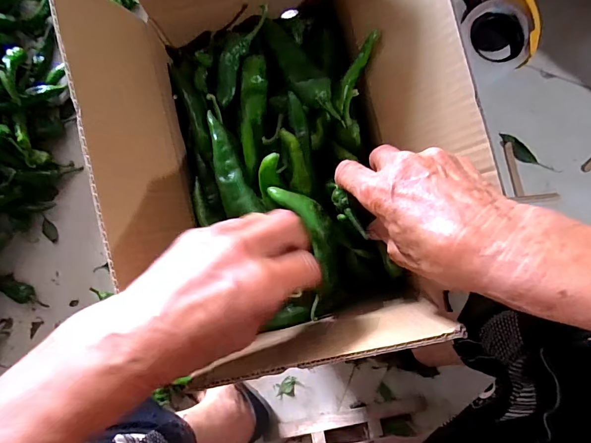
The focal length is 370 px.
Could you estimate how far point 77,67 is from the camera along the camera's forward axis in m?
0.253

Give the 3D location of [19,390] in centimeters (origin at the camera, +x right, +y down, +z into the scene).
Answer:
(-13.5, 8.3, 18.3)

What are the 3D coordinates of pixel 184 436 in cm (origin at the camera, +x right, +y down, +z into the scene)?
(-12.2, 23.6, 40.9)

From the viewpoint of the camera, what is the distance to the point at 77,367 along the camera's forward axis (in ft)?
0.601

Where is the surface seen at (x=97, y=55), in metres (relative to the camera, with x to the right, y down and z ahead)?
(-0.144, -0.122, 0.273)

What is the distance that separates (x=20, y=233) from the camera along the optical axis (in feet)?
2.107

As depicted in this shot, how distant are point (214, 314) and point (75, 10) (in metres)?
0.235

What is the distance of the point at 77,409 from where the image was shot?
0.576 ft

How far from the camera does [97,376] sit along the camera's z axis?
0.594 ft

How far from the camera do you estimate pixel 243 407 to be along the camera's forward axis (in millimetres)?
556

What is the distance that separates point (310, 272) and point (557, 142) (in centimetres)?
62.9

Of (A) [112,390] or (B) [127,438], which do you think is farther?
(B) [127,438]

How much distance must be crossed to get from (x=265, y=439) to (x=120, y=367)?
53.2 cm

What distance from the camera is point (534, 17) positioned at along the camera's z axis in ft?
1.647

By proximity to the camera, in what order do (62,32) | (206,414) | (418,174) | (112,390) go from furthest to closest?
(206,414)
(62,32)
(418,174)
(112,390)

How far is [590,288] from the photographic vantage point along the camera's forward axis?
0.570 ft

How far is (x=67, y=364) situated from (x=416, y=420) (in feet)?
2.029

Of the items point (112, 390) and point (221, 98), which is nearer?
point (112, 390)

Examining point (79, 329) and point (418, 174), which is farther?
point (418, 174)

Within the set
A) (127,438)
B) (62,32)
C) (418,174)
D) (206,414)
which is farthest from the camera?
(206,414)

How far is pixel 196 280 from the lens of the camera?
20.4cm

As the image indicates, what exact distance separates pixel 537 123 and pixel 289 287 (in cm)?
63.9

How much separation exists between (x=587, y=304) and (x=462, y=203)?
7.4 centimetres
